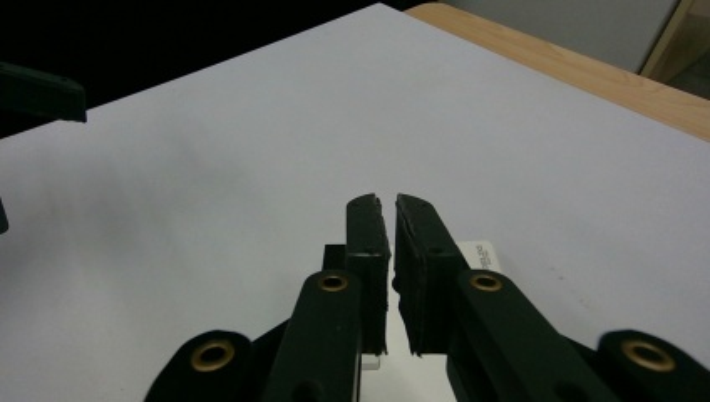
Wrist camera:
What is the depth value of pixel [369, 371] in centimetres?
=> about 15.2 centimeters
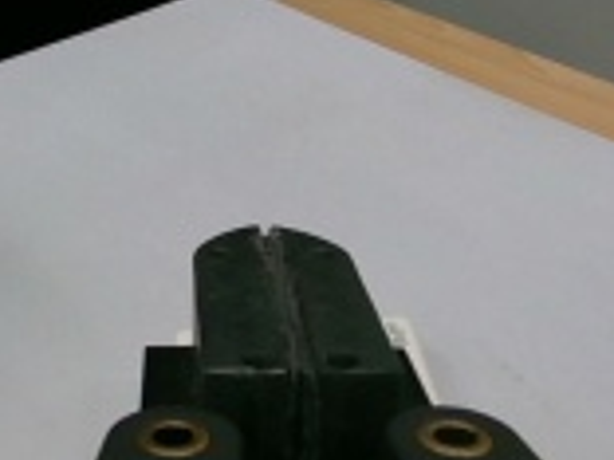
What is the depth value of pixel [352, 119] in centimetres?
=> about 47.8 centimeters
